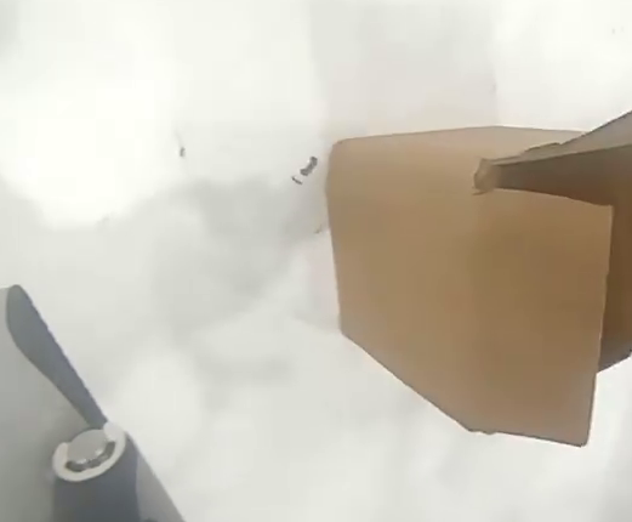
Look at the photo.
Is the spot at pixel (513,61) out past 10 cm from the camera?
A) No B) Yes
B)
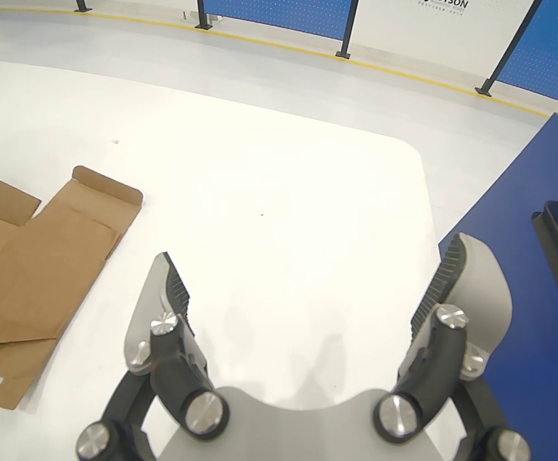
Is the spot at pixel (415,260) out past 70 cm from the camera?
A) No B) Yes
A)
